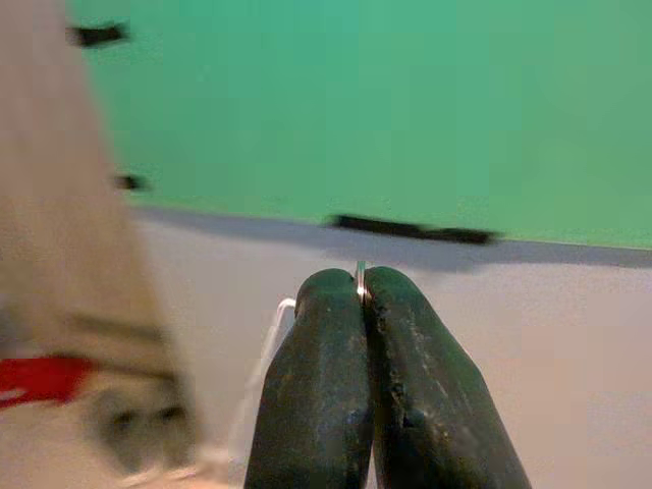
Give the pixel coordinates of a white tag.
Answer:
(272, 329)

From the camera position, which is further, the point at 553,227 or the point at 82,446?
the point at 82,446

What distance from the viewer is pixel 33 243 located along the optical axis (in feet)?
2.787

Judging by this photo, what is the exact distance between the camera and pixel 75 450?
88.9 cm

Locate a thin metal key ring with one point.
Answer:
[360,272]

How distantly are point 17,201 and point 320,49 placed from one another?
768 mm

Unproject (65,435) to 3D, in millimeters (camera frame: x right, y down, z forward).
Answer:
(-577, 436, 916)

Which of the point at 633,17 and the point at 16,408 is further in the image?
the point at 16,408

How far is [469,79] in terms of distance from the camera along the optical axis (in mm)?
325

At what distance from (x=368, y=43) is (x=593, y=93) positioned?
175 millimetres

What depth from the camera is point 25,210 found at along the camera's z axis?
81.3 cm

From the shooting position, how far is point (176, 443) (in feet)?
2.835

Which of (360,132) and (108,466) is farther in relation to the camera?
(108,466)

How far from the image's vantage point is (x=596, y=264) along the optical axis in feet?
1.302

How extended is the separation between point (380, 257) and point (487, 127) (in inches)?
6.91

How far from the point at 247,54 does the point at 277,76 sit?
32 mm

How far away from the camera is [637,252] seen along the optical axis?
377mm

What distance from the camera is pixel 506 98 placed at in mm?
326

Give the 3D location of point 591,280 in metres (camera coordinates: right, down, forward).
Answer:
(0.264, 0.041, 0.408)
